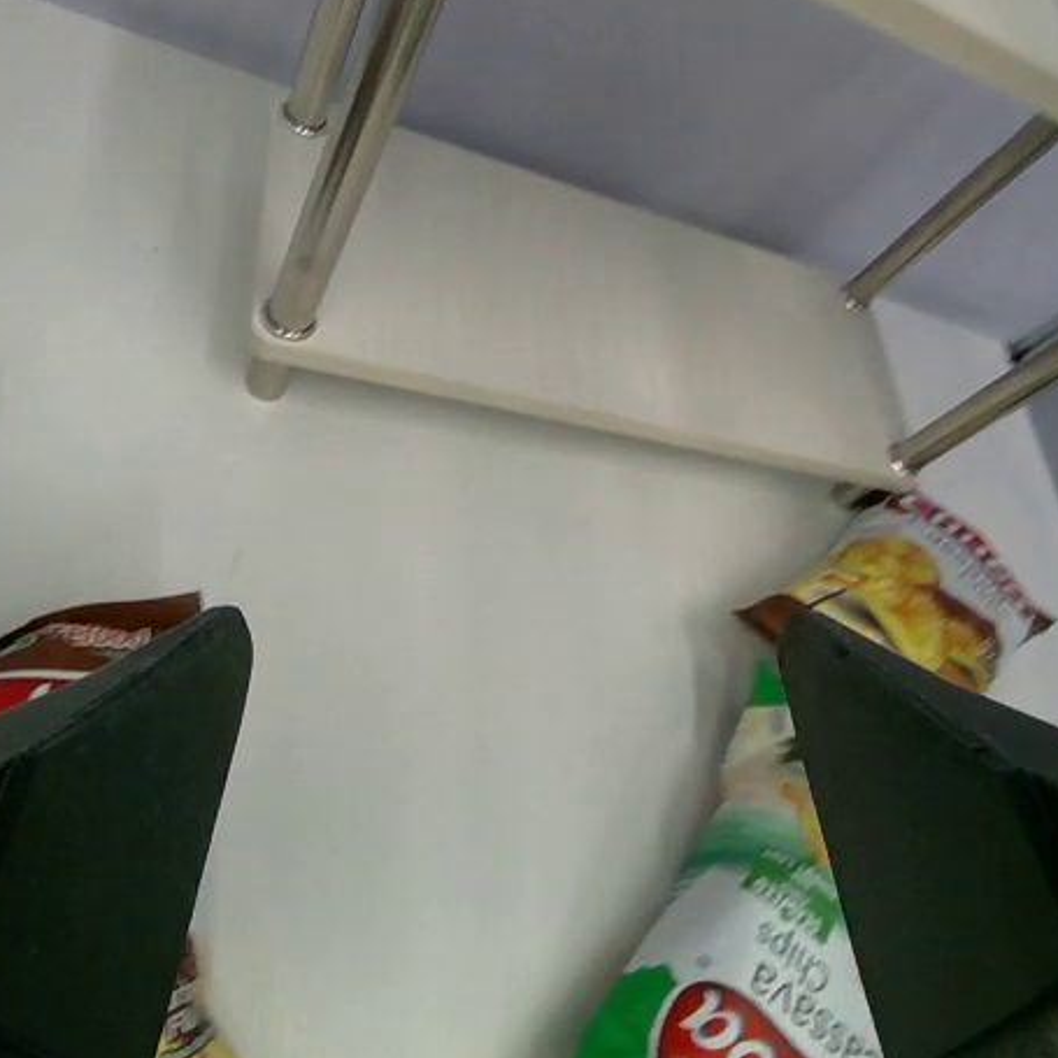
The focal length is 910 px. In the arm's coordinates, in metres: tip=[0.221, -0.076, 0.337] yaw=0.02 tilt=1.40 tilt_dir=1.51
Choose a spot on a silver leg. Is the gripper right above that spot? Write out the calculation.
Silver leg: pixel (336, 194)
Where the gripper would land: (217, 882)
Offset right in the image: about -0.020 m (as if seen from straight overhead; perspective puts the point's pixel right of the landing spot)
Offset up in the image: about 0.269 m
Image right, in the arm's axes = (cos(yaw), sin(yaw)) = (cos(0.02), sin(0.02)) = (1.000, 0.020)
Image up, in the arm's axes = (-sin(yaw), cos(yaw)) = (-0.020, 1.000)
Move = offset right * image right + offset up * image up = -0.020 * (1.000, 0.020) + 0.269 * (-0.020, 1.000) = (-0.025, 0.269) m
New position = tip + move = (0.221, -0.076) + (-0.025, 0.269) = (0.196, 0.193) m
Length of the move = sqrt((-0.025)^2 + 0.269^2) = 0.270 m
Lined up (within 0.02 m)? 0.270 >= 0.02, so no
